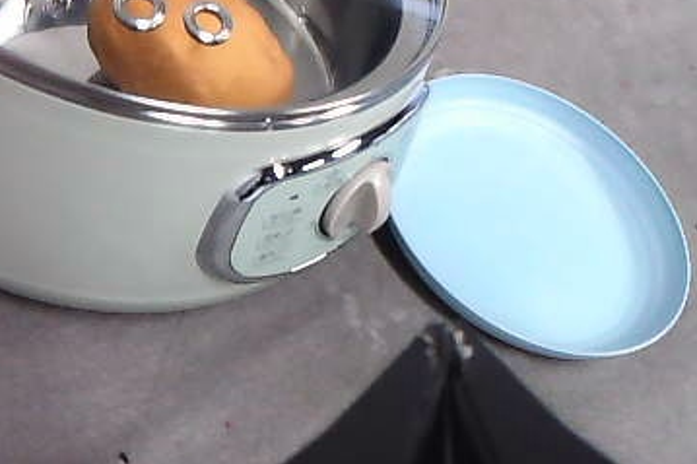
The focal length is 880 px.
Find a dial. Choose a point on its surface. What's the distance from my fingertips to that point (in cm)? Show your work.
Where the fingertips would meet: pixel (447, 351), depth ≈ 13.3 cm
Dial: pixel (358, 204), depth ≈ 35.9 cm
Forward = object depth - fingertip depth = 35.9 - 13.3 = 22.6 cm
Right of the fingertips ≈ -3.6 cm
Down from the fingertips ≈ -1.4 cm
Straight-line distance = sqrt(forward^2 + right^2 + down^2) = sqrt(22.6^2 + (-3.6)^2 + (-1.4)^2) = 22.9 cm
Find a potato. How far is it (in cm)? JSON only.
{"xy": [185, 33], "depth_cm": 35.5}
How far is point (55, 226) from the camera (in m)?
0.31
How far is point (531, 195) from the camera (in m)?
0.53
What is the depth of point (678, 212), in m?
0.59
